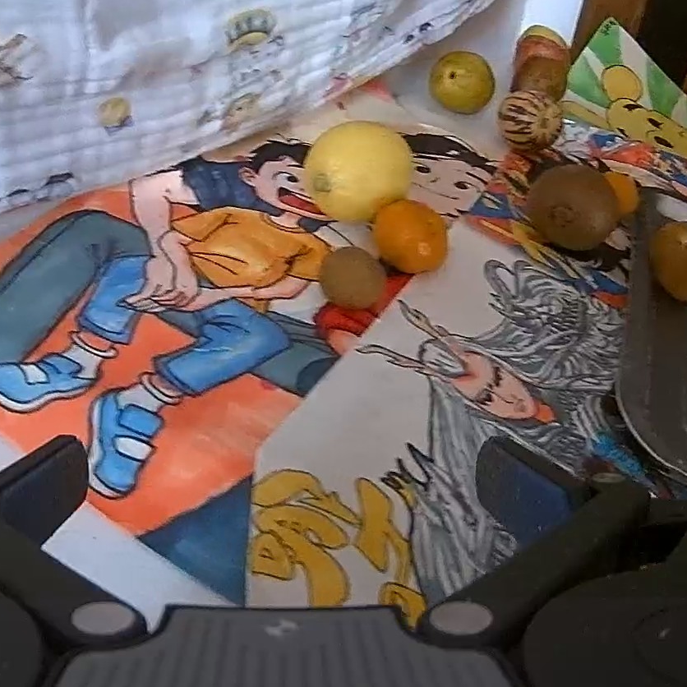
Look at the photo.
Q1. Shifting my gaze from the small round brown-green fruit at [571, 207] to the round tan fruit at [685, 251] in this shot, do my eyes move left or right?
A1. right

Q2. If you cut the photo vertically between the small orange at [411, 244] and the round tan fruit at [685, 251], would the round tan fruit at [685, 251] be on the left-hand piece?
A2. no

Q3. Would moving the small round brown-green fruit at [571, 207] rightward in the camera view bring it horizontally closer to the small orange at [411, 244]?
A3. no

